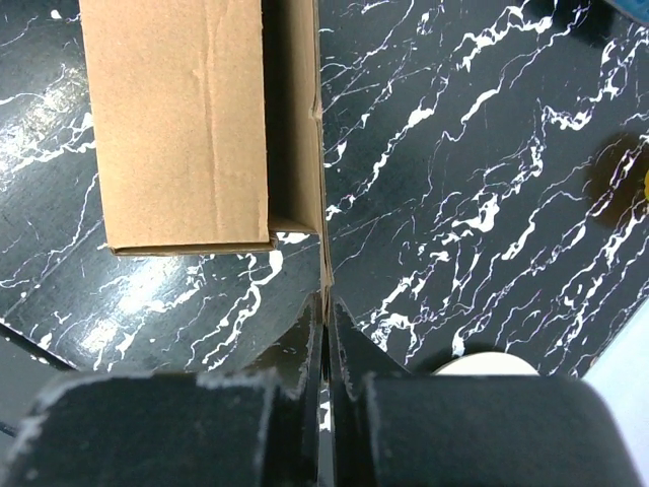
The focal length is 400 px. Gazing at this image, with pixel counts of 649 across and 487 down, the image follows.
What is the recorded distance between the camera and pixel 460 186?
389mm

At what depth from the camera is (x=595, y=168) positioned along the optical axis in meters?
0.44

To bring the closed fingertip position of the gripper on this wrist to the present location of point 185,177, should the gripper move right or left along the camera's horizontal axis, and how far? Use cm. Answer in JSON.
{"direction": "left", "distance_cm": 5.0}

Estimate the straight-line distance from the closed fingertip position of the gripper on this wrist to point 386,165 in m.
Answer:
0.24

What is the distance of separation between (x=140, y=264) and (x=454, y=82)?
320 mm

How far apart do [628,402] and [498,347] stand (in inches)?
8.04

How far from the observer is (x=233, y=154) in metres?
0.14

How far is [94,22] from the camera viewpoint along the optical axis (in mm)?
127

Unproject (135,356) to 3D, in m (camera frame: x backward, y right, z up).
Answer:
(-0.328, -0.160, -0.090)

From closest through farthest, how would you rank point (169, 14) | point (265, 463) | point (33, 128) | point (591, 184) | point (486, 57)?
point (265, 463), point (169, 14), point (33, 128), point (486, 57), point (591, 184)

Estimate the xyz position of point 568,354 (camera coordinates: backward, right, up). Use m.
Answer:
(-0.475, 0.290, -0.129)

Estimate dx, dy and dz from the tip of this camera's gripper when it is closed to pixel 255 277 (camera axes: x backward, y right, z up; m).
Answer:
(-0.196, -0.062, -0.006)

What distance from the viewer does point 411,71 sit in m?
0.35

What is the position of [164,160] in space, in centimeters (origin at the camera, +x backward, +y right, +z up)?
(-14.0, -5.8, 3.1)

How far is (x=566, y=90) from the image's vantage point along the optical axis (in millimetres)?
406

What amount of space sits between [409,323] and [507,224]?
0.15 m

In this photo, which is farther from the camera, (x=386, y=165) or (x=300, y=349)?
(x=386, y=165)

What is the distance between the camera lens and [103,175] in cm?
13.6

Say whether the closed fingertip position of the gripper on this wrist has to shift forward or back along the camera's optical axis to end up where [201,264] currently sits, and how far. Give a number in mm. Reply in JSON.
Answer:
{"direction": "forward", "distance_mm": 181}

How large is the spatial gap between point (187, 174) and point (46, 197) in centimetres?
21.5

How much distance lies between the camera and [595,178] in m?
0.44

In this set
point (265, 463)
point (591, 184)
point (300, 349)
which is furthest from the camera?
point (591, 184)

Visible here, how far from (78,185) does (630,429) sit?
0.63m

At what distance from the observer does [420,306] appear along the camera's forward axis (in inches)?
15.77

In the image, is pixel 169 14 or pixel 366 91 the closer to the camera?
pixel 169 14

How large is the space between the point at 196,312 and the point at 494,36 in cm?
37.2
